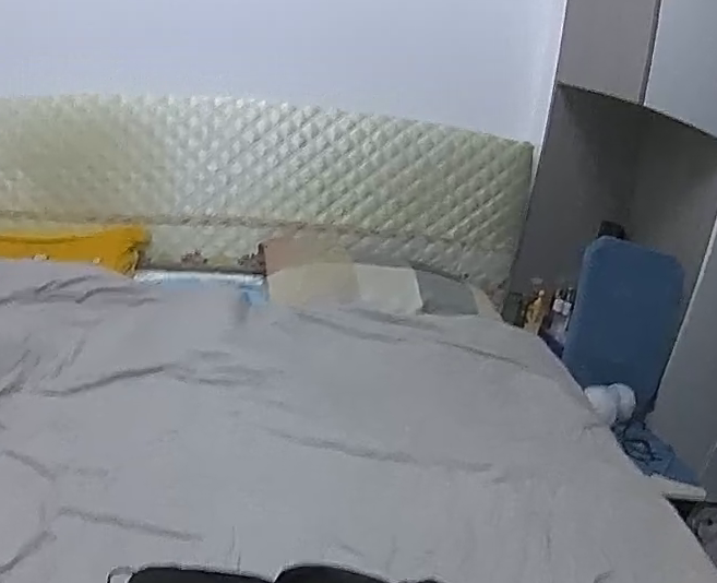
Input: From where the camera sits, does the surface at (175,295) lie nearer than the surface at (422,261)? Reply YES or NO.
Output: YES
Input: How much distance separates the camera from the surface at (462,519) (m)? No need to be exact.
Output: 1.0 meters
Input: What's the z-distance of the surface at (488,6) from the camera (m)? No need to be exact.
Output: 1.9 meters
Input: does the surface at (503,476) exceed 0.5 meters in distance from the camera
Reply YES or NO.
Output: YES
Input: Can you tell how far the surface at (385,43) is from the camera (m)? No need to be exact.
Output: 1.9 meters
